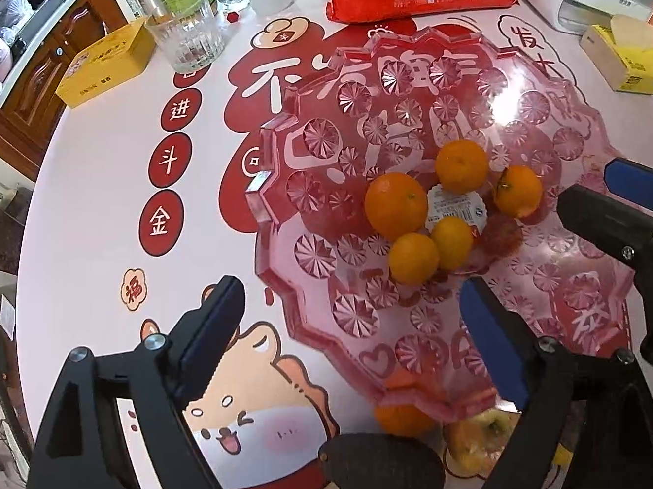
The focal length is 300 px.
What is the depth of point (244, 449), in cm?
16.2
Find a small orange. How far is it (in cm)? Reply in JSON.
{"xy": [461, 162], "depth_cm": 20.8}
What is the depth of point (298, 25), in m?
0.341
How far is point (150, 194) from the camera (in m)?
0.253
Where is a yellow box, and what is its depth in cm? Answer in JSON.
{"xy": [116, 57], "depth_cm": 29.8}
